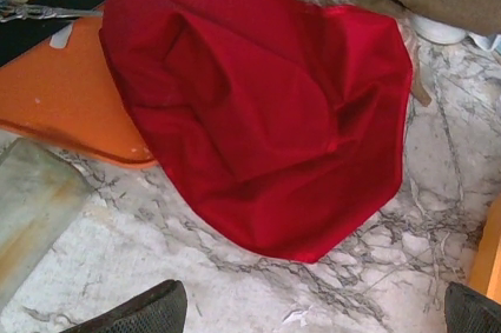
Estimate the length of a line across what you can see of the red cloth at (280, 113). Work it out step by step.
Actual size ≈ 28.9 cm
Edge pixels: (103, 18), (401, 178)
Apparent size = √((401 − 103)² + (178 − 18)²) = 338 px
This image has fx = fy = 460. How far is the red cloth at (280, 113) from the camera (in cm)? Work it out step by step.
Distance from the camera = focal length × actual size ÷ apparent size = 460 × 28.9 ÷ 338 = 39.3 cm
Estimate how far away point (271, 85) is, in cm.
36.4
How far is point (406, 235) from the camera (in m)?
0.423
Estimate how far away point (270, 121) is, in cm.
36.3
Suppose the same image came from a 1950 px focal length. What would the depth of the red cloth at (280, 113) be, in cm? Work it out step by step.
Distance from the camera = focal length × actual size ÷ apparent size = 1950 × 28.9 ÷ 338 = 166.7 cm
